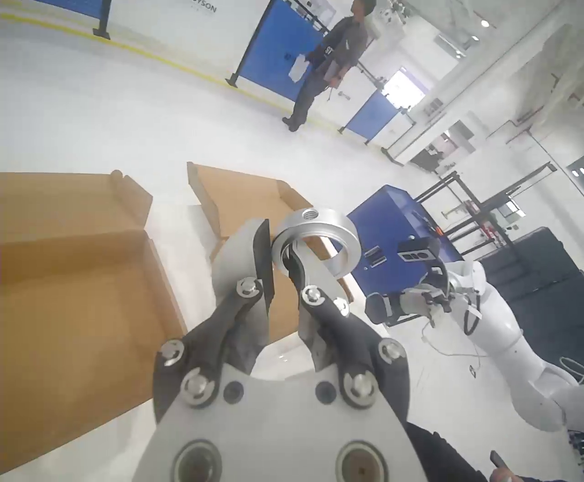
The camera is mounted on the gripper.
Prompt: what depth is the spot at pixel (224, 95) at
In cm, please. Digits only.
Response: 259.4

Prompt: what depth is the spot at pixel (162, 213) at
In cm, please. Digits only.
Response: 46.2

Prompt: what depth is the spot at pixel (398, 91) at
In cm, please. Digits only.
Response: 470.7

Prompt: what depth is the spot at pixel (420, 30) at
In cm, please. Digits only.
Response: 433.5

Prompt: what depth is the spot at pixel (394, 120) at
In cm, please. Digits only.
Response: 507.4

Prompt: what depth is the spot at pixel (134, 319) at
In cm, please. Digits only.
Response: 33.1

